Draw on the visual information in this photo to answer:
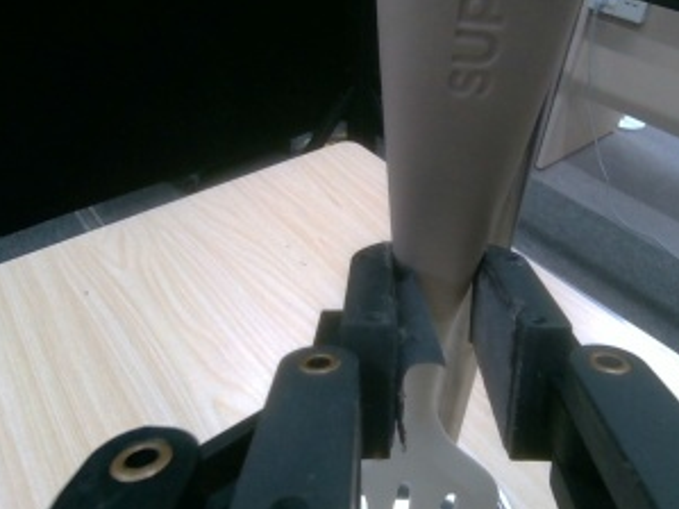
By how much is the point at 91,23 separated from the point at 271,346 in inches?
21.32

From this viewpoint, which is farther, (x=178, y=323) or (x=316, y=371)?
(x=178, y=323)

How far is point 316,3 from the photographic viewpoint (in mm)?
901

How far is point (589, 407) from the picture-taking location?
60 millimetres

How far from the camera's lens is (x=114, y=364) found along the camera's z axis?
17.62 inches

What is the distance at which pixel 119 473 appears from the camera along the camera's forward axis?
5.8 cm

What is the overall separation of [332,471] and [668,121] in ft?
6.188

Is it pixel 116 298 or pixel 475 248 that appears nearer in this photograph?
pixel 475 248

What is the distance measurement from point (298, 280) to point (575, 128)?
1852 millimetres

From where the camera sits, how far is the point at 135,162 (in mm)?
830

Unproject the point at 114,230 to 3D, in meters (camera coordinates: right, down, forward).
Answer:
(-0.251, -0.027, 0.581)

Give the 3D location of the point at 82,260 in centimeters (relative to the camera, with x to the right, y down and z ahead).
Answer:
(-26.7, 0.6, 54.5)

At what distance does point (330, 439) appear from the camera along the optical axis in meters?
0.056

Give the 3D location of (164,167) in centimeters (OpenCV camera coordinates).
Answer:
(-29.2, -14.8, 86.4)

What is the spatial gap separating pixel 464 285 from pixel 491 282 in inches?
0.40

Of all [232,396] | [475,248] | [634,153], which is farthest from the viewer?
[634,153]

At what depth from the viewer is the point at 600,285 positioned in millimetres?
1551

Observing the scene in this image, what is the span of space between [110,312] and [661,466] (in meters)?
0.510

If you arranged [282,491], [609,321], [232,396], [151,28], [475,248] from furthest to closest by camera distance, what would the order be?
[151,28], [609,321], [232,396], [475,248], [282,491]

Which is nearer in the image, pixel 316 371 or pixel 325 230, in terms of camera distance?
pixel 316 371

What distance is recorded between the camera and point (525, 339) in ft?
0.233

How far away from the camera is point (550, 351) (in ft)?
0.233

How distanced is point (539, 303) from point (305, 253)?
0.482 meters
